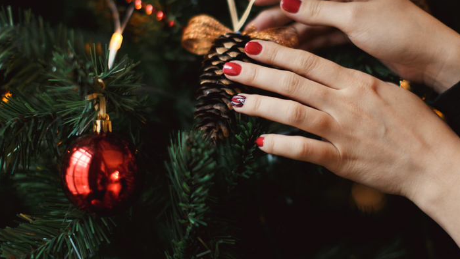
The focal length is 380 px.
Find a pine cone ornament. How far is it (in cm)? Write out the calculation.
Pixel: (212, 68)
Opposite edges: (206, 133), (232, 31)
Span in the image = √((232 - 206)² + (133 - 31)²) = 105 px
True span ≈ 7.0 cm
Depth = focal length · true span / span in the image = 380 · 7.0 / 105 = 25.3 cm
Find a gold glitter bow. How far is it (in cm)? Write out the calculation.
Pixel: (214, 28)
Opposite edges: (183, 33), (296, 35)
Span in the image = √((296 - 183)² + (35 - 33)²) = 113 px
True span ≈ 8.2 cm
Depth = focal length · true span / span in the image = 380 · 8.2 / 113 = 27.6 cm
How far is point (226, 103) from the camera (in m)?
0.249
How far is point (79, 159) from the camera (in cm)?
21.7
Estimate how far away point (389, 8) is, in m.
0.273
